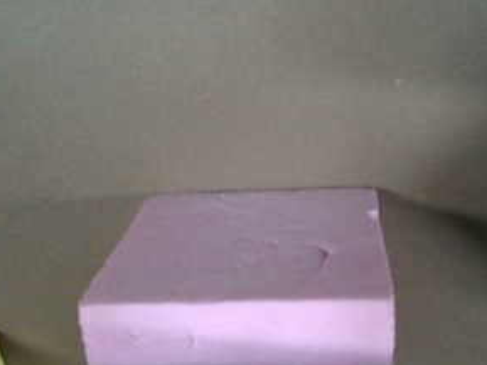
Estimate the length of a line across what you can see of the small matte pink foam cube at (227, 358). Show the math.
Actual size ≈ 6.2 cm
Opposite edges: (88, 358), (391, 358)
Apparent size = 391 − 88 = 303 px
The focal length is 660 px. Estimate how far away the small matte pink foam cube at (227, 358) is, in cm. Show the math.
Depth = focal length × actual size ÷ apparent size = 660 × 6.2 ÷ 303 = 13.5 cm
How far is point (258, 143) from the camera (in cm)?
17.7
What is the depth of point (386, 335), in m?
0.127
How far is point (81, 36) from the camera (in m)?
0.171
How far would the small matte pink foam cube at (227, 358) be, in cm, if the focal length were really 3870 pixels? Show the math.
Depth = focal length × actual size ÷ apparent size = 3870 × 6.2 ÷ 303 = 79.2 cm
